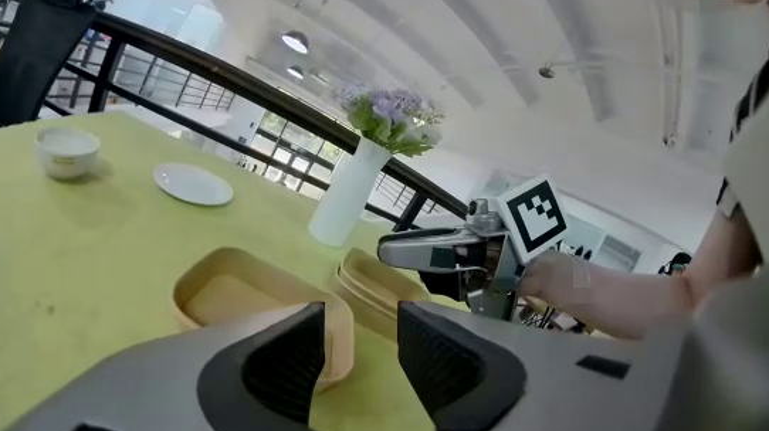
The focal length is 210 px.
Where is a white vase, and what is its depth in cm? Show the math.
Position in the image: (339, 210)
Edges: (331, 184), (365, 201)
Apparent size = sqrt((365 - 331)^2 + (201 - 184)^2) = 38 px
Real size ≈ 8.0 cm
Depth = focal length * real size / apparent size = 210 * 8.0 / 38 = 44.2 cm
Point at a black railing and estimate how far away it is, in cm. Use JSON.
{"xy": [216, 75], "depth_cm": 55.3}
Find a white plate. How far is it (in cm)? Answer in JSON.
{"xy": [190, 185], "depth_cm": 33.0}
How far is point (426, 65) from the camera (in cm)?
409.4
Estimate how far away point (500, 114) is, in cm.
411.4
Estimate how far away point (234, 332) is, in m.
0.067
